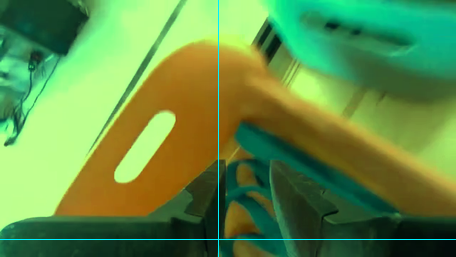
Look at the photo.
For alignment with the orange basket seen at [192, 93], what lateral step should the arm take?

For the orange basket seen at [192, 93]: 3.5 centimetres left.

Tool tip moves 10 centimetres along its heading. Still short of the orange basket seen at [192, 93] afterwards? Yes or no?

No.

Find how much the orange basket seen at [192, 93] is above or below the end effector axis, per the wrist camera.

Just 2.6 centimetres up.

